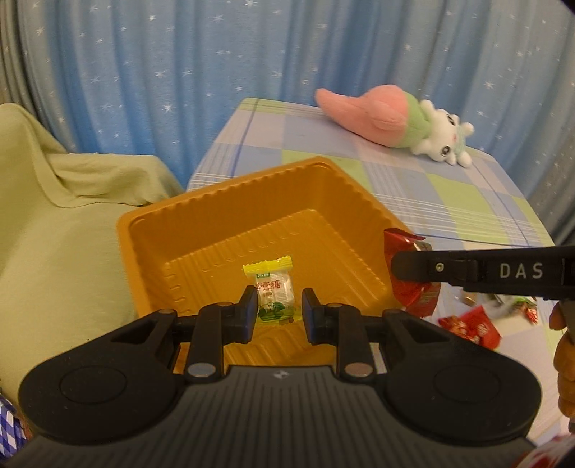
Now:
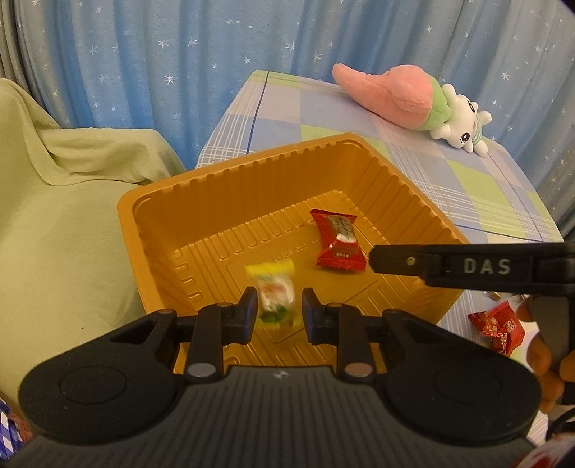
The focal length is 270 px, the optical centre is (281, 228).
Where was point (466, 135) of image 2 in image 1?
[447, 148]
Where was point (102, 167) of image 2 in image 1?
[107, 191]
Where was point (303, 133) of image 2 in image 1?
[283, 158]
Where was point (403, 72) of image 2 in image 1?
[379, 93]
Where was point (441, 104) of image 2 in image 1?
[418, 120]
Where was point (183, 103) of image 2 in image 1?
[181, 130]
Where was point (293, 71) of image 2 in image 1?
[281, 97]
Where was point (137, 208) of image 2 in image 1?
[132, 228]
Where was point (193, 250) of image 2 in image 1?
[181, 262]
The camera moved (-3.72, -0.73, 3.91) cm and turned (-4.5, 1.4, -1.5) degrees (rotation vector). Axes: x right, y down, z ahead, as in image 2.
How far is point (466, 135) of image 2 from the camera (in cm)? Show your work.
Match in image 1: (447, 148)
Lens distortion: too large to triangulate
Estimated depth ≈ 45.0 cm
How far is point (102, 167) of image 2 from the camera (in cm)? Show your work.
Match in image 1: (107, 191)
Lens distortion: too large to triangulate
Estimated depth ≈ 69.3 cm
